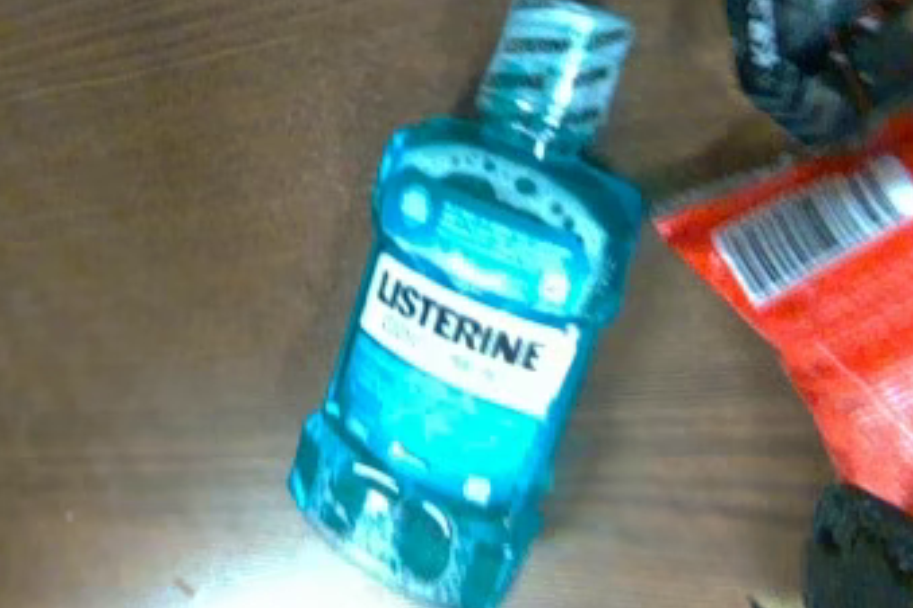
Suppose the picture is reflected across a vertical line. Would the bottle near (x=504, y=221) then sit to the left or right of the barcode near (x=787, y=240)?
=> right
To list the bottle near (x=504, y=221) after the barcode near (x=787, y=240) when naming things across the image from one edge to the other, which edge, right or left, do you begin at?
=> right
